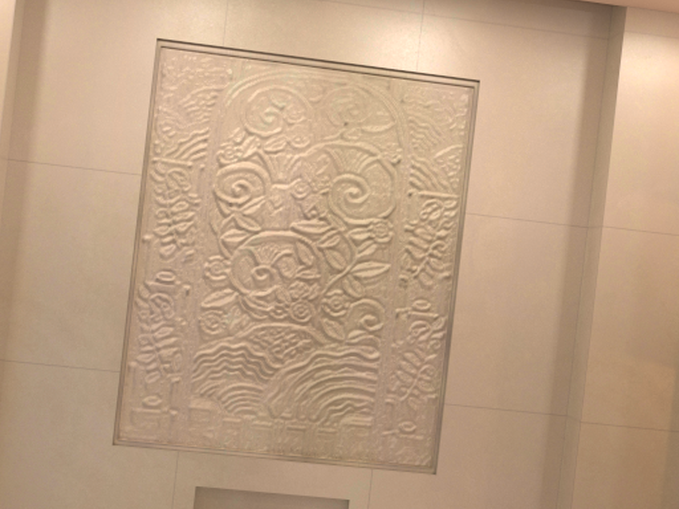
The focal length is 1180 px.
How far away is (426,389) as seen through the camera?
3932 millimetres

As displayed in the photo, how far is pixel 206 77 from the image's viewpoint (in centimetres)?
386

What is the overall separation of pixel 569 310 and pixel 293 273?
0.94 m

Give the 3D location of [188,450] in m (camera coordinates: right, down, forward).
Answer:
(-0.49, 0.64, 3.84)

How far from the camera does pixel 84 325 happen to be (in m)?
3.80

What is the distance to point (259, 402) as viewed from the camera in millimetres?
3878

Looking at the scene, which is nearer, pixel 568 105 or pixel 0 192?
pixel 0 192

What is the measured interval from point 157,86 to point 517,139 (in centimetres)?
121

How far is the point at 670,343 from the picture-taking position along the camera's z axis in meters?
3.83

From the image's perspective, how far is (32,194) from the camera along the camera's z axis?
3784 mm

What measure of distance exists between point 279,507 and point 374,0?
1.71 meters

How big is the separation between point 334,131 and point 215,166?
410mm

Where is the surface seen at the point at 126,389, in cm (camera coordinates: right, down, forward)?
(-69, 44, 384)

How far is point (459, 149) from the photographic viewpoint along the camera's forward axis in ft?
12.9

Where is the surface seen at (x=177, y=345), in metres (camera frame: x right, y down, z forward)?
(-0.53, 0.30, 3.85)

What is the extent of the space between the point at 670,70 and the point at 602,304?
0.79 metres

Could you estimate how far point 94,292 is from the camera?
150 inches

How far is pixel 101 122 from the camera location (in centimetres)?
381

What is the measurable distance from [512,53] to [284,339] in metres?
1.22
